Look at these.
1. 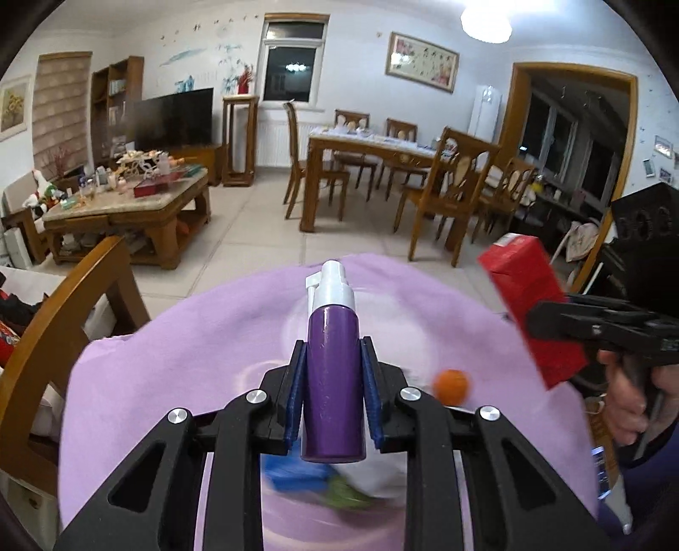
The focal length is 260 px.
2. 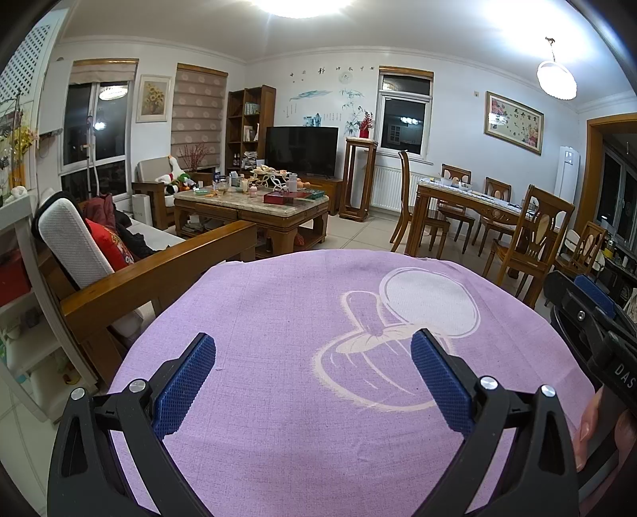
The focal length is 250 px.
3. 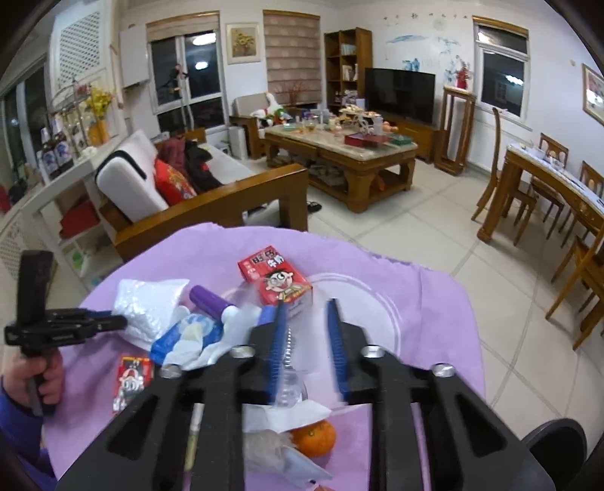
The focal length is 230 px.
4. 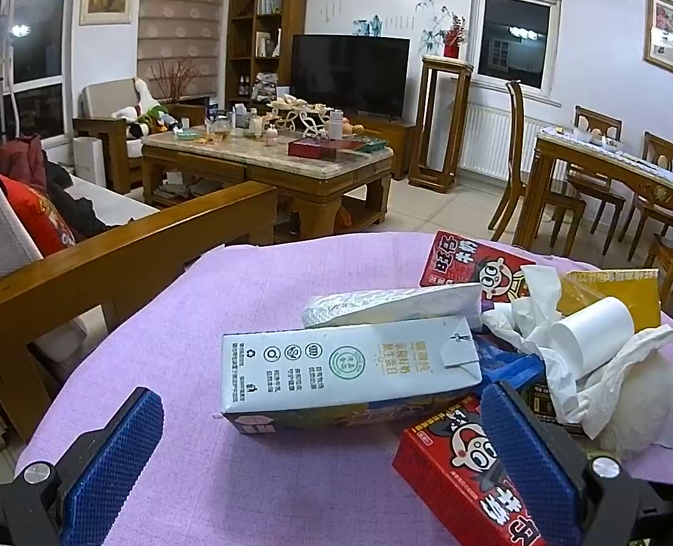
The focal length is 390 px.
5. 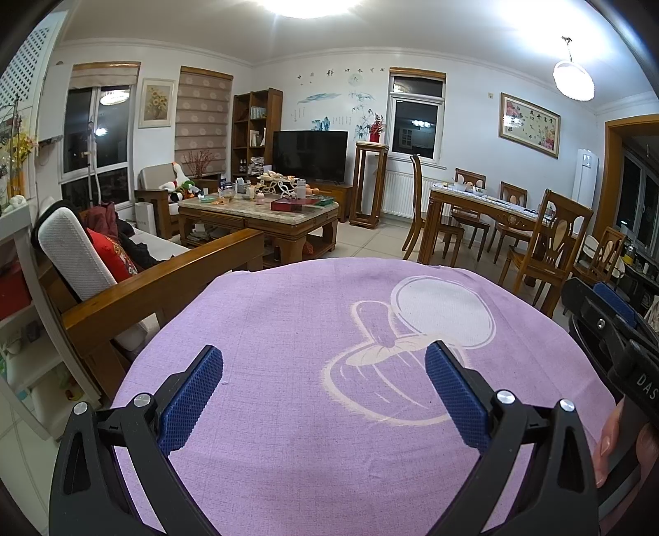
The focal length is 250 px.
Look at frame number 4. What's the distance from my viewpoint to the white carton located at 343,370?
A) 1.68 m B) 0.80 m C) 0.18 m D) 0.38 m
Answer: C)
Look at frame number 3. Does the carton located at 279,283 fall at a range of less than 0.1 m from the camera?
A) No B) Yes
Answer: A)
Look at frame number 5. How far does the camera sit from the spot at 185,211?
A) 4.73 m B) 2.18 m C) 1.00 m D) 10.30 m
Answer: B)
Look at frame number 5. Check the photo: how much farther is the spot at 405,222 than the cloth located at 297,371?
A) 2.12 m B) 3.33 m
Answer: B)
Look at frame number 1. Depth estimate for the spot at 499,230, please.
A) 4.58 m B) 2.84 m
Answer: B)
